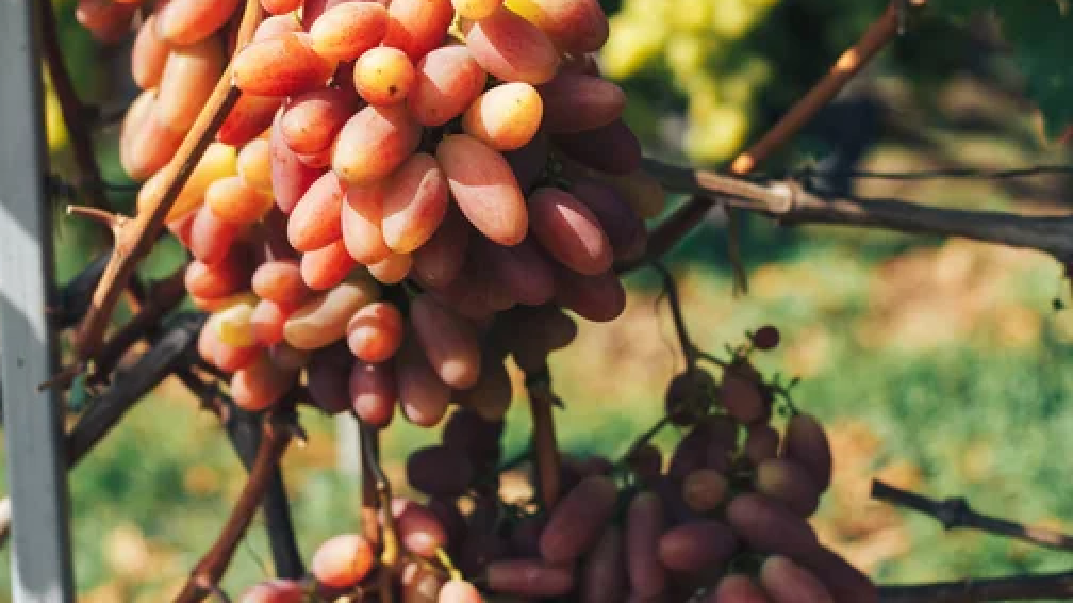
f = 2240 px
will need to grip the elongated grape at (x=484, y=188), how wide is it 0.016 m wide.
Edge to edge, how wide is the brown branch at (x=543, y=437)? Around 0.007 m, I'd say.
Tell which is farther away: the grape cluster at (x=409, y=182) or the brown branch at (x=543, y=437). It's the brown branch.
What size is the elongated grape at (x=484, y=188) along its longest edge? I'd say 0.032 m.
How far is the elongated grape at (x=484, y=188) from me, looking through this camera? About 0.561 m from the camera.
